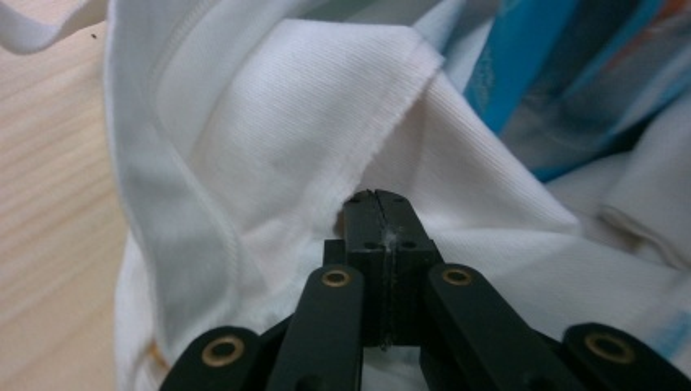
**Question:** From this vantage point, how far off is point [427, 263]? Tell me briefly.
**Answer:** Around 0.080 m.

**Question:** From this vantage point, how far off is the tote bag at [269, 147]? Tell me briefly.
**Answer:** Around 0.108 m.

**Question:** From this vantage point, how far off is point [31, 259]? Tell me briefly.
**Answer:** Around 0.115 m.

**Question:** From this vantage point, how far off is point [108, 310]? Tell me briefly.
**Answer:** Around 0.104 m.

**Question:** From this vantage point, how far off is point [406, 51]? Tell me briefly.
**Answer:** Around 0.097 m.

